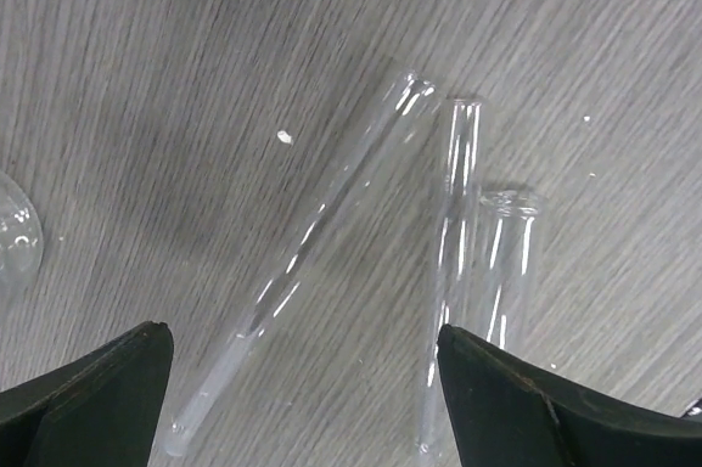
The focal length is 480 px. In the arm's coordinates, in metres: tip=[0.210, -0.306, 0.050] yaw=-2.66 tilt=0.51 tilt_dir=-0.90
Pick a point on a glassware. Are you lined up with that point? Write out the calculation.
Glassware: pixel (383, 136)
Where the gripper would land: (314, 287)
Gap right in the image: about 0.023 m
Gap up in the image: about 0.057 m
Image right, in the arm's axes = (cos(yaw), sin(yaw)) = (cos(-2.66), sin(-2.66)) = (-0.886, -0.463)
Image up, in the arm's axes = (-sin(yaw), cos(yaw)) = (0.463, -0.886)
Move = gap right * image right + gap up * image up = 0.023 * (-0.886, -0.463) + 0.057 * (0.463, -0.886) = (0.006, -0.061) m
Goal = tip + move = (0.210, -0.306) + (0.006, -0.061) = (0.216, -0.367) m
Length of the move = sqrt(0.006^2 + (-0.061)^2) = 0.061 m
Lined up (within 0.02 m)? 0.061 >= 0.02, so no
